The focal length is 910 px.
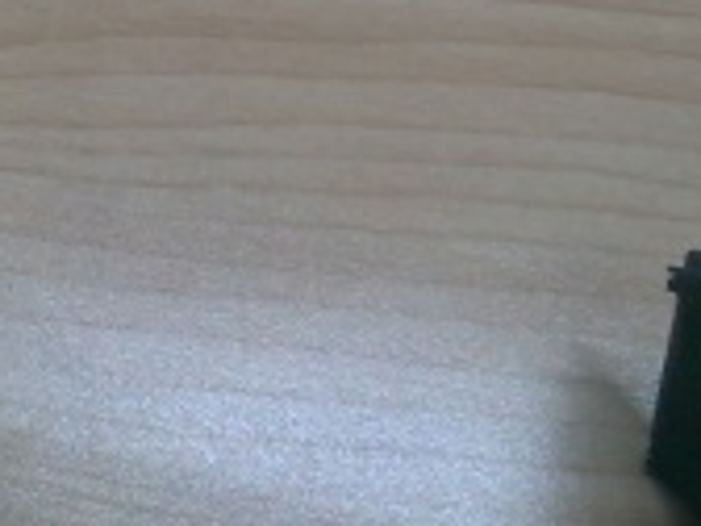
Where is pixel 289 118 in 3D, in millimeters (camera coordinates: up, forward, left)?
(19, 122, 8)

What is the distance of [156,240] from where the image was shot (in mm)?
110

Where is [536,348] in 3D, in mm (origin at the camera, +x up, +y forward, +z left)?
(-10, 113, -21)

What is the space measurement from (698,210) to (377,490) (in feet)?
0.187

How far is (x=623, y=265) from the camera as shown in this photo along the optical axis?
0.395 feet

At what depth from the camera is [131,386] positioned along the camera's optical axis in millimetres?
102

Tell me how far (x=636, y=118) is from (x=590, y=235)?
20mm

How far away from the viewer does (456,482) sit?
104 millimetres

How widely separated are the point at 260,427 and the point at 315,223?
0.027 meters

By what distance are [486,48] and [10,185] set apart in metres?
0.068

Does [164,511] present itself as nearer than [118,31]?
Yes

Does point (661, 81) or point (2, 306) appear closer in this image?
point (2, 306)

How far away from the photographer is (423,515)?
102 millimetres

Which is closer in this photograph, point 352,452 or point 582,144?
point 352,452

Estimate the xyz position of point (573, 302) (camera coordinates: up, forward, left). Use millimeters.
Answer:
(-5, 117, -26)

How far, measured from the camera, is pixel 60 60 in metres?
0.120

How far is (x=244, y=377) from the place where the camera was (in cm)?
10.5

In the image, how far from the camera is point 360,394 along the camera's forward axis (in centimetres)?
10.7

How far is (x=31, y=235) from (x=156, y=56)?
32 mm

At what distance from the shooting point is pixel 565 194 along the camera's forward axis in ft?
0.405
